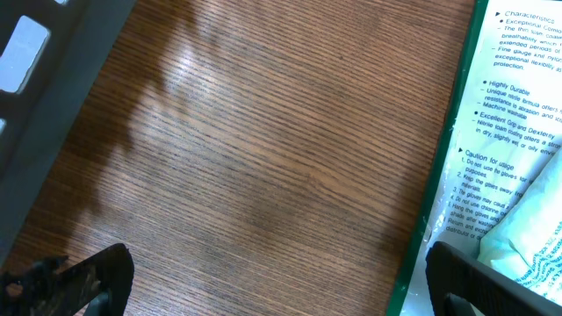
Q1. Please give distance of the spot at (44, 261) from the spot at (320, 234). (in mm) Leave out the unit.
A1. 145

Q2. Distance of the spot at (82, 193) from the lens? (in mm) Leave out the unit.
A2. 150

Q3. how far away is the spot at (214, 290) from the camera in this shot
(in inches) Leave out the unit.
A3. 5.7

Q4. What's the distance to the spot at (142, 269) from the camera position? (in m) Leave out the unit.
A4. 0.146

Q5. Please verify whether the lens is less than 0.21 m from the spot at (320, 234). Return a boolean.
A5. True

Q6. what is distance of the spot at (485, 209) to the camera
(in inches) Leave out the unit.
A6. 4.9

